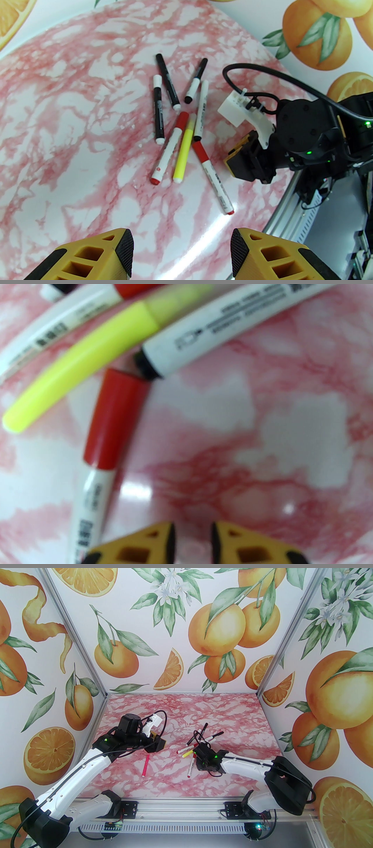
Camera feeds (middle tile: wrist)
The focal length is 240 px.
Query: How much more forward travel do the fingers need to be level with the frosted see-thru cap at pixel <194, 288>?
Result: The frosted see-thru cap at pixel <194, 288>: 3.2 cm.
